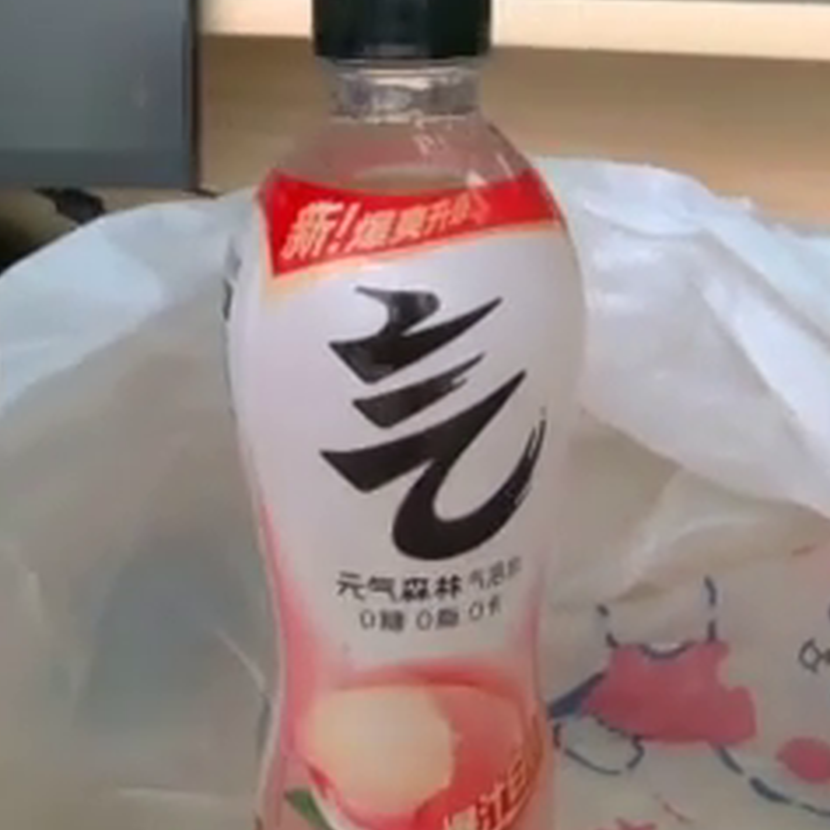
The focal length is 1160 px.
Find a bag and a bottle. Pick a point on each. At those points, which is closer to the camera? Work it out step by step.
Bag: at (803, 810), depth ≈ 28.8 cm
Bottle: at (407, 278), depth ≈ 18.0 cm
Compare the depths: 18.0 < 28.8
Answer: bottle
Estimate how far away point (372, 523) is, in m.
0.195
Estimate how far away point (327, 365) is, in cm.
18.4
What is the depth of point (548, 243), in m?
0.191
